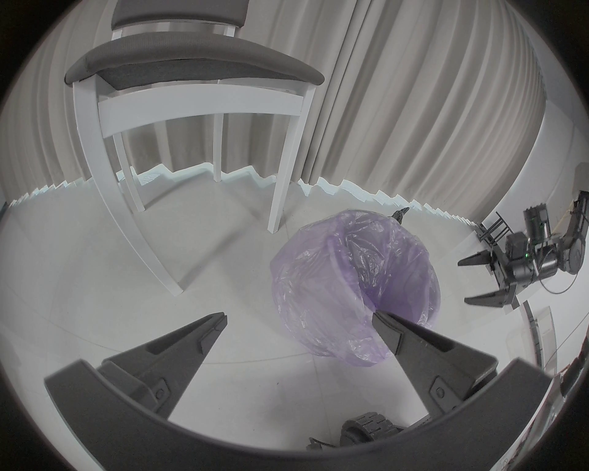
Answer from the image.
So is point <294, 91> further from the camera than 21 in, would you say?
no
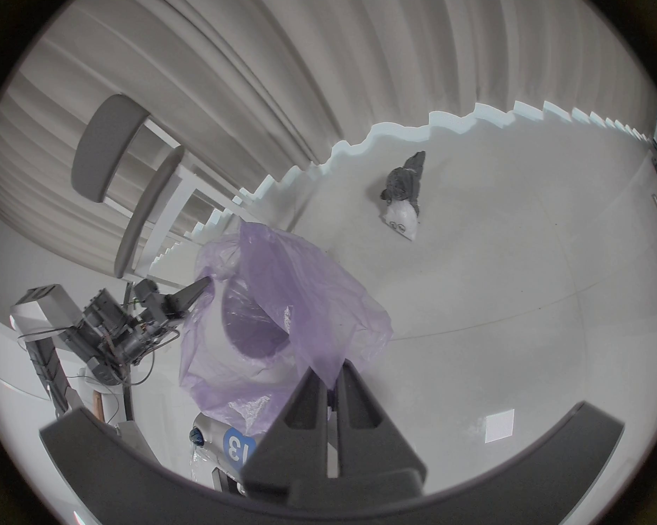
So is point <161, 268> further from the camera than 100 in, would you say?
no
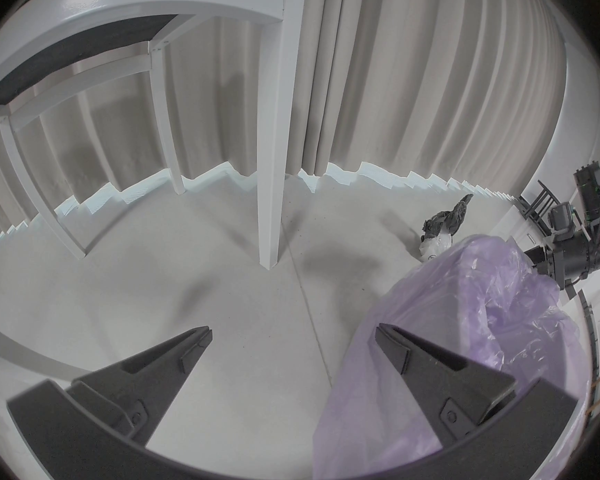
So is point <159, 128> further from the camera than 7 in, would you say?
yes
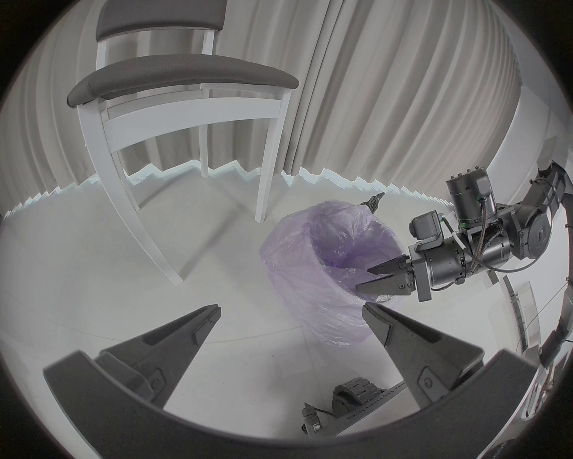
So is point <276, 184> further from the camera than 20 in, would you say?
yes
